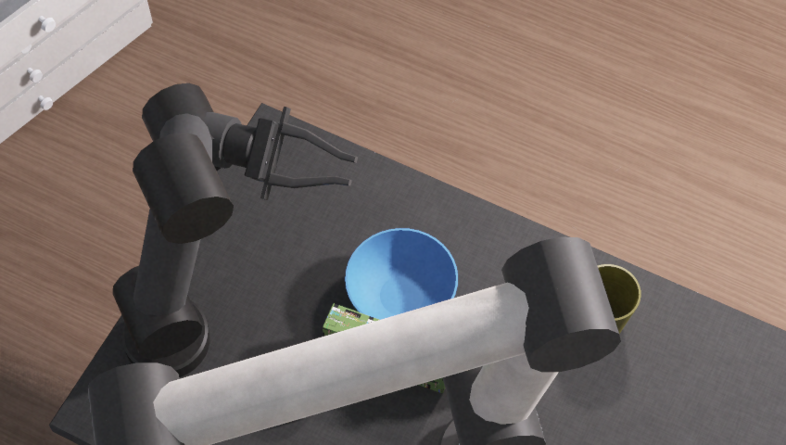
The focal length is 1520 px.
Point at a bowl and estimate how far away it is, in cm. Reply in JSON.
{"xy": [399, 273], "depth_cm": 229.4}
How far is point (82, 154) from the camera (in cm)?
316.0
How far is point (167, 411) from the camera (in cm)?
175.1
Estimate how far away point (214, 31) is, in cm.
330.8
